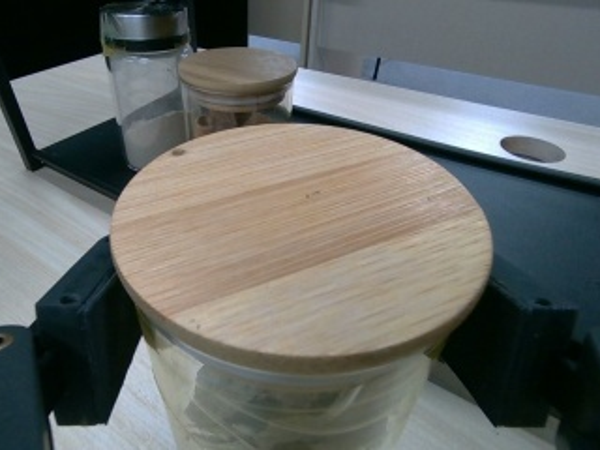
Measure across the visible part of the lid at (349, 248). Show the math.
Real size ≈ 7.0 cm
Edges: (113, 248), (490, 248)
Apparent size = 490 - 113 = 377 px
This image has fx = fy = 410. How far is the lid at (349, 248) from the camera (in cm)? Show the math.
Distance from the camera = focal length · real size / apparent size = 410 · 7.0 / 377 = 7.6 cm
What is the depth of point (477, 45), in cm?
162.2
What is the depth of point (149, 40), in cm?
27.3
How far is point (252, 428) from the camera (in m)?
0.070
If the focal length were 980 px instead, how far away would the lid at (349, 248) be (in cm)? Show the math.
Distance from the camera = focal length · real size / apparent size = 980 · 7.0 / 377 = 18.2 cm
